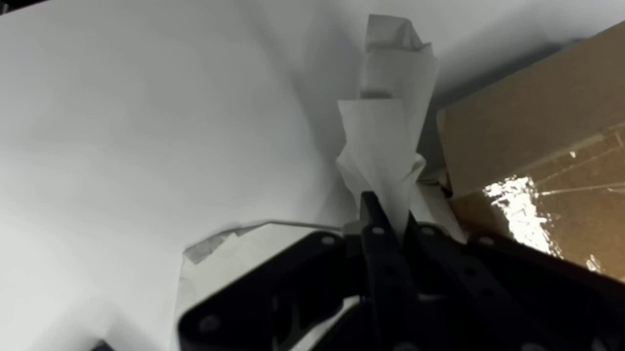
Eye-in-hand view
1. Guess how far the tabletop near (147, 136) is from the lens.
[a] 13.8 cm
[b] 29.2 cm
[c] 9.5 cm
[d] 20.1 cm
[d] 20.1 cm
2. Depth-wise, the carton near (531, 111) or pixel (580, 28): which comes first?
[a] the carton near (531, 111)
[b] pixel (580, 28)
[a] the carton near (531, 111)
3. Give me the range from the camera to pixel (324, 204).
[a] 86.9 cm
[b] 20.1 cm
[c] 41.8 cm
[b] 20.1 cm
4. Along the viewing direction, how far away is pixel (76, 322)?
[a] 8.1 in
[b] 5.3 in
[a] 8.1 in
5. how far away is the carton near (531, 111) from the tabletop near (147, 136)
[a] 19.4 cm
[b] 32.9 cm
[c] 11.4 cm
[a] 19.4 cm
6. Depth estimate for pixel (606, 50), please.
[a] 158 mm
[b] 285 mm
[a] 158 mm
